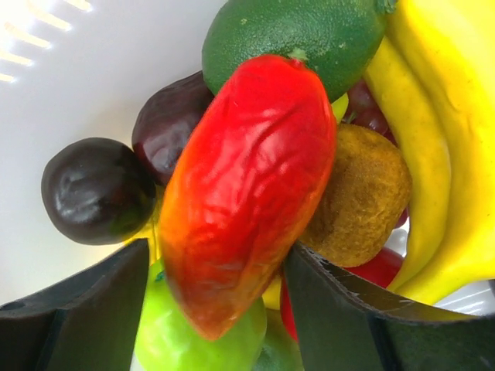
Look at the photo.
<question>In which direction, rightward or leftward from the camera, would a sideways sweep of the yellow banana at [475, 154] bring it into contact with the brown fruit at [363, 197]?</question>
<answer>leftward</answer>
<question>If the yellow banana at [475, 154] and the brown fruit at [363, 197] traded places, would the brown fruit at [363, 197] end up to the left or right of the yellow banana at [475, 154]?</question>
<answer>right</answer>
